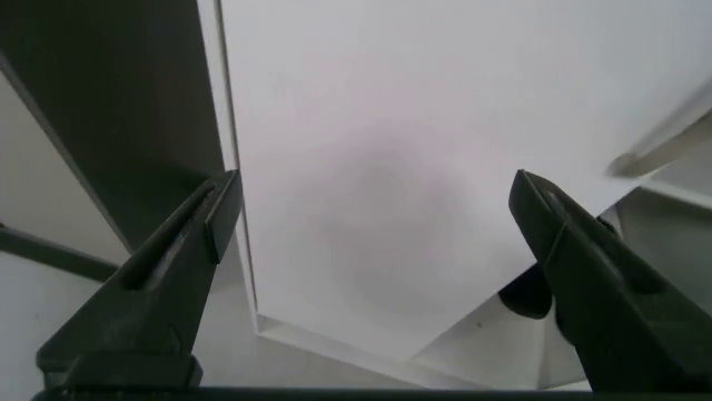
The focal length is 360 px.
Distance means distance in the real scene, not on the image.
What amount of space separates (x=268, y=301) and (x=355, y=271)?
0.548 feet

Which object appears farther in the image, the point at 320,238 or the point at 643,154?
the point at 320,238

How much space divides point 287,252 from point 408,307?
17.2 centimetres

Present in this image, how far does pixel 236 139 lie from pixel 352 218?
122 mm

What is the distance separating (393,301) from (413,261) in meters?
0.100

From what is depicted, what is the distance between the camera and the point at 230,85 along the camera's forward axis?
24.5 cm

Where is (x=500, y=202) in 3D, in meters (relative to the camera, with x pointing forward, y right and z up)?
(0.289, 0.116, -0.002)

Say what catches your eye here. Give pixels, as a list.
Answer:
- closed white door (423, 167)

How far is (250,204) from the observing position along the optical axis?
13.47 inches

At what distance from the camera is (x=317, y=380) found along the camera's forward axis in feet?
2.471

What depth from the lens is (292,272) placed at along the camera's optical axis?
43.1 centimetres

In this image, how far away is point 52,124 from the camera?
363mm

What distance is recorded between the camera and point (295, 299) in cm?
48.5

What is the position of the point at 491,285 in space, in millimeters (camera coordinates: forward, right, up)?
(384, 145, -92)

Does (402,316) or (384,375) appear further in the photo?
(384,375)

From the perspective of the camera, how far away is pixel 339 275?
16.50 inches

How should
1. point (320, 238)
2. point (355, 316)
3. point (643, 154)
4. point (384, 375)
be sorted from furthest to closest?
point (384, 375), point (355, 316), point (320, 238), point (643, 154)

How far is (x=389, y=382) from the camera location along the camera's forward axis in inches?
29.80
